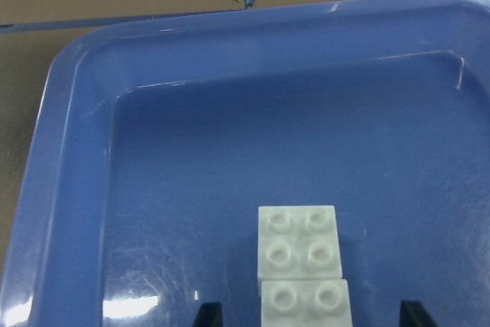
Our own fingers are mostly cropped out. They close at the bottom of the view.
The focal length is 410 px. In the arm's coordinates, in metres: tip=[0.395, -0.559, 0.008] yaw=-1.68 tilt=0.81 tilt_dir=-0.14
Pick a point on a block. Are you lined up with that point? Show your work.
Block: pixel (306, 325)
Where the gripper would land if it went straight down: (309, 321)
Offset right in the picture ≈ -0.002 m
Offset up in the picture ≈ -0.007 m
Picture right, in the arm's axes = (cos(yaw), sin(yaw)) = (cos(-1.68), sin(-1.68)) = (-0.109, -0.994)
Picture up, in the arm's axes = (-sin(yaw), cos(yaw)) = (0.994, -0.109)
Move = offset right × picture right + offset up × picture up = -0.002 × (-0.109, -0.994) + (-0.007) × (0.994, -0.109) = (-0.007, 0.003) m
Target = tip + move = (0.395, -0.559) + (-0.007, 0.003) = (0.388, -0.556) m
Length of the move = √((-0.007)² + 0.003²) = 0.008 m
Lined up (within 0.02 m)? 0.008 < 0.02, so yes
